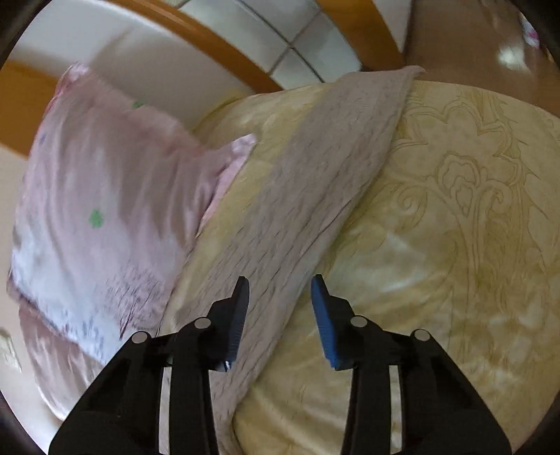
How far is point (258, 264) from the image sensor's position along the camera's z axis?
180 millimetres

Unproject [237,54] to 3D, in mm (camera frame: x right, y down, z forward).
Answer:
(-106, -435, 407)

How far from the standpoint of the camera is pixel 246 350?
15.7 cm

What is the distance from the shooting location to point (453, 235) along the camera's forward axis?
89 mm

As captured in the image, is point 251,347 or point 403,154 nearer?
point 403,154

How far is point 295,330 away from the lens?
0.136 metres

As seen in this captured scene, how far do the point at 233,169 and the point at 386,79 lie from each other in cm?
20.2

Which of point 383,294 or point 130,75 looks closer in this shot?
point 383,294

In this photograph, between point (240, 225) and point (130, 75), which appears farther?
point (130, 75)

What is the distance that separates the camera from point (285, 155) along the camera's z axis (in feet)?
0.666

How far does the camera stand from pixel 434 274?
3.54 inches

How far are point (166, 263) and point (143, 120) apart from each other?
0.205 metres

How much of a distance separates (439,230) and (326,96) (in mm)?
173

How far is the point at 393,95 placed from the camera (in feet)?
0.450

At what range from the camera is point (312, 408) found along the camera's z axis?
104 millimetres

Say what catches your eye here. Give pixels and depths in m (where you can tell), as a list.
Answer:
- wooden headboard (217,46)
- yellow bedspread (455,245): 0.086 m

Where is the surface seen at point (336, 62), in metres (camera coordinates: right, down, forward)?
(0.328, -0.958, 0.952)

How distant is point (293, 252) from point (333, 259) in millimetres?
35
